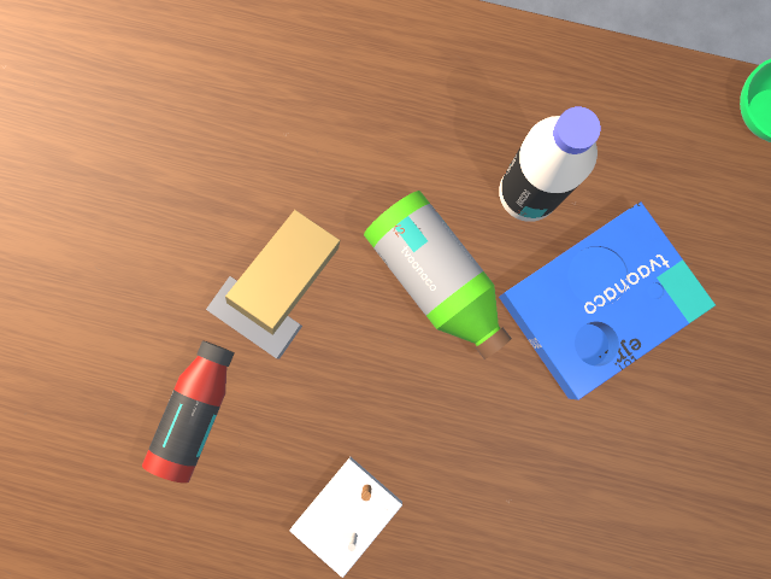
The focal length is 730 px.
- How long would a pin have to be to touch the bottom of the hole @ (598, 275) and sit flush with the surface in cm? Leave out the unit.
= 0.4
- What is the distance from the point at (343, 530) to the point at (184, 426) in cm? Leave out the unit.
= 16.2
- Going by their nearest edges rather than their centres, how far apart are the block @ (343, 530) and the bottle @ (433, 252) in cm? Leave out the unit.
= 13.5
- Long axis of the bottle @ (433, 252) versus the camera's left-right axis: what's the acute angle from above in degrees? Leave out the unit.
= 53
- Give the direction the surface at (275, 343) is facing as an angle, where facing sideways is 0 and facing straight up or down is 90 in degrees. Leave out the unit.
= 90
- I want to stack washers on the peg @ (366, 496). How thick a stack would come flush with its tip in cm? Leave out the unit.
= 3.8
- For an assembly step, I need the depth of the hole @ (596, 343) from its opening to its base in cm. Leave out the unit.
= 3.0
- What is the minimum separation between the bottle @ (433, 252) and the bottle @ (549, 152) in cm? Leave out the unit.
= 5.9
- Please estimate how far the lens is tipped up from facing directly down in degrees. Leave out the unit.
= 7
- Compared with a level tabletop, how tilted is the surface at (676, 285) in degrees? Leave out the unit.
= 0
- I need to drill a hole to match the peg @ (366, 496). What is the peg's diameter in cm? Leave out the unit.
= 0.8
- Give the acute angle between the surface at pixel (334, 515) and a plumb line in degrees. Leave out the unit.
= 90
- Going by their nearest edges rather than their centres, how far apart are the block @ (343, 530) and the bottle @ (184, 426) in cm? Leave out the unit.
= 9.7
